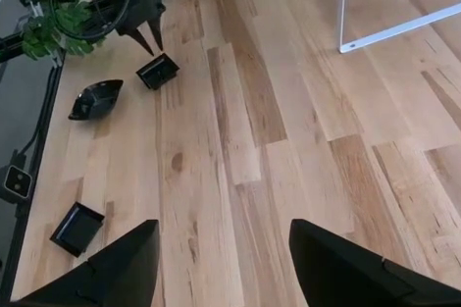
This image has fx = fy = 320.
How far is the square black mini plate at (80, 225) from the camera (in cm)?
41.5
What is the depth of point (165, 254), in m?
0.39
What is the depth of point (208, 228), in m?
0.39
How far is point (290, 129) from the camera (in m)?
0.42
